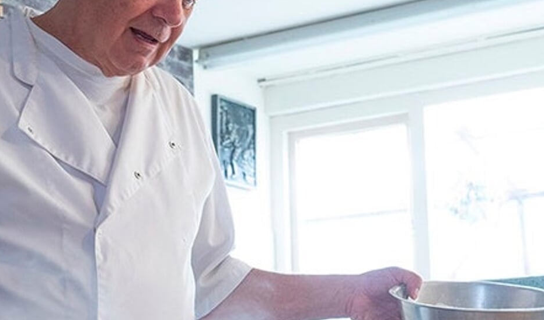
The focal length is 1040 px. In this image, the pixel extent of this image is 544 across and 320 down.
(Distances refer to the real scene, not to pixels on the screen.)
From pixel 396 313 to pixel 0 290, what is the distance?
0.63m

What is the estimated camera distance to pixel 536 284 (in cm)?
194

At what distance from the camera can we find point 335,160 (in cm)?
614

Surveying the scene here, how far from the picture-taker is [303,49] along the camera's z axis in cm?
547

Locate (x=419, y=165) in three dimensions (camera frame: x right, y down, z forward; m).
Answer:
(0.80, 0.03, 5.69)

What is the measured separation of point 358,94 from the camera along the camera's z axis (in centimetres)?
590

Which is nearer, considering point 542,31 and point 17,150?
point 17,150

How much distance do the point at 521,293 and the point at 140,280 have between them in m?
0.58

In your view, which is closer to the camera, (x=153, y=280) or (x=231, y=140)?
(x=153, y=280)

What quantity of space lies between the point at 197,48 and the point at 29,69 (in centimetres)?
410

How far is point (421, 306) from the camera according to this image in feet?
4.54

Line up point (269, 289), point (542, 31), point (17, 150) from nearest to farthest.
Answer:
point (17, 150) < point (269, 289) < point (542, 31)

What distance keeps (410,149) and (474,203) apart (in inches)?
18.7

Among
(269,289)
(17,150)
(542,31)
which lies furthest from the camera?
(542,31)

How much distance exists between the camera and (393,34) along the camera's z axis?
5.33 metres

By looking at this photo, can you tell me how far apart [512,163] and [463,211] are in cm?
36

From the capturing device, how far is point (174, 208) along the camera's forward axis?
5.08ft

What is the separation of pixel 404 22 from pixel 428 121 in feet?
3.03

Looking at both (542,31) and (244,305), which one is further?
(542,31)

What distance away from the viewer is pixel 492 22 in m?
5.19

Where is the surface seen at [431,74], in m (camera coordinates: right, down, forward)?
(0.86, -0.46, 5.65)

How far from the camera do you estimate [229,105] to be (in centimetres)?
580

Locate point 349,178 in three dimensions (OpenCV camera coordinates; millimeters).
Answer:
(453, 108, 6081)
